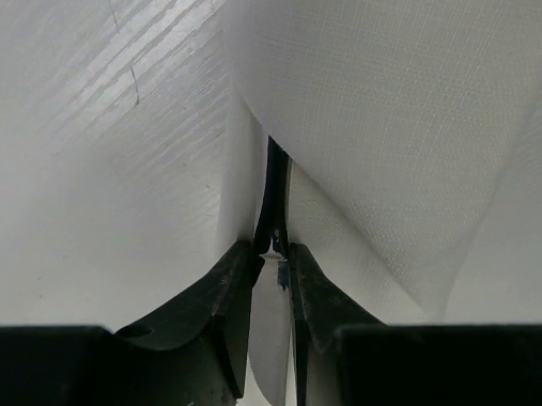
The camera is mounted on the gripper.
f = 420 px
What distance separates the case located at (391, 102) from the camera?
Roughly 13 cm
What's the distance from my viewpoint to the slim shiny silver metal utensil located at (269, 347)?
Roughly 19 cm
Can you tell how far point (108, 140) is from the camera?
Roughly 14 cm
